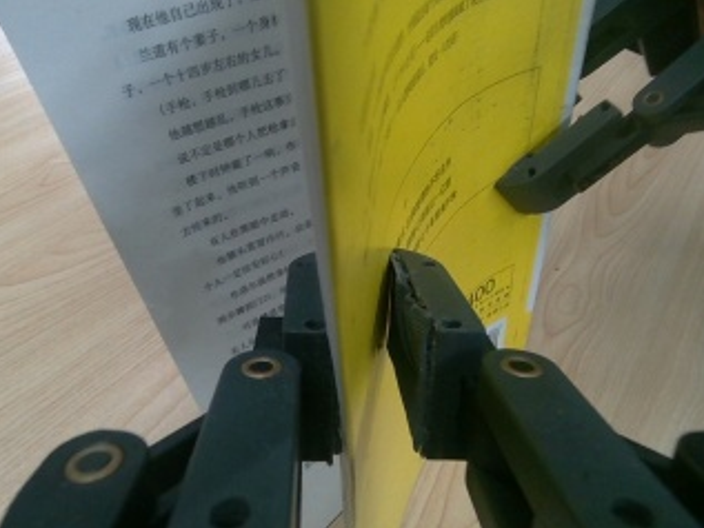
Distance of the spot at column 309, row 396 from the lens in inches? Tell me briefly. 3.1 in.
What's the camera depth reading for the spot at column 376, row 333 in inches? Answer in a sentence. I'd say 3.6 in.
How far off is the spot at column 343, row 389 from whoever took this picture in inches? Tell me briefly. Maybe 3.1 in.
Tell me the distance from the viewpoint to the spot at column 116, row 440. Measure in inches. Answer in a sentence. The spot at column 116, row 440 sits about 2.3 in away.
